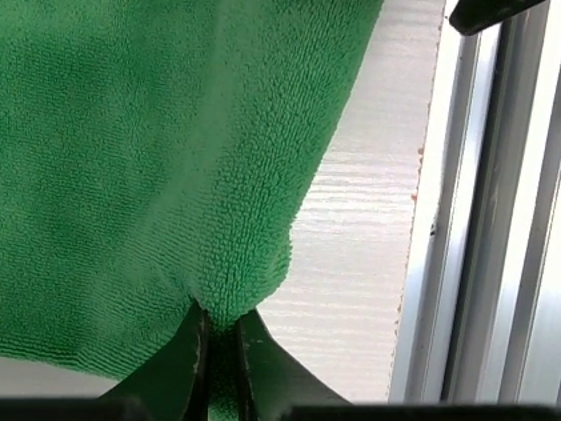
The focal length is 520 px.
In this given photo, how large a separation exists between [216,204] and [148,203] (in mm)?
46

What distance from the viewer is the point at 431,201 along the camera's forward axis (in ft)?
0.771

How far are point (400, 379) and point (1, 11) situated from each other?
212 mm

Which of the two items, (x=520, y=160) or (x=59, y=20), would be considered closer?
(x=59, y=20)

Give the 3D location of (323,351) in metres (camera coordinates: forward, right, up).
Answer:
(0.215, 0.017, -0.058)

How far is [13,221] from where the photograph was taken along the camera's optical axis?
16.9 cm

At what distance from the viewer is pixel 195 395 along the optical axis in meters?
0.080

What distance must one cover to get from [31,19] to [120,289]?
92mm

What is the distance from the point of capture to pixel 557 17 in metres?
0.225

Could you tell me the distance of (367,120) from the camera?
20.9 cm

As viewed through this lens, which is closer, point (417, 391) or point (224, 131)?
point (224, 131)

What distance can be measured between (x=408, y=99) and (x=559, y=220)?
87 millimetres

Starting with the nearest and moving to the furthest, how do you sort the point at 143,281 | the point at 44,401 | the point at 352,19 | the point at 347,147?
the point at 44,401 → the point at 352,19 → the point at 143,281 → the point at 347,147

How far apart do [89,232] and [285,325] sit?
3.40 inches

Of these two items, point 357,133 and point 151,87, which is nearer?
point 151,87

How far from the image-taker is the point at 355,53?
136 mm

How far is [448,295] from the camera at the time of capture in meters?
0.242

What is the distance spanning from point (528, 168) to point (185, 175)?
0.153 m

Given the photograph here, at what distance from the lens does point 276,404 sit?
0.077 m

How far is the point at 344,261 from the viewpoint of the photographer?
21.3cm

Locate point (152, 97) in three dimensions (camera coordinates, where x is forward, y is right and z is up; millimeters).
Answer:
(174, -43, 38)

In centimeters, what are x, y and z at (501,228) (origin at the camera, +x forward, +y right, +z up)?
(23.4, 9.5, -0.8)

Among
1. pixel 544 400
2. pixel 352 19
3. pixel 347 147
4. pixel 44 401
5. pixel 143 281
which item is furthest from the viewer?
pixel 544 400
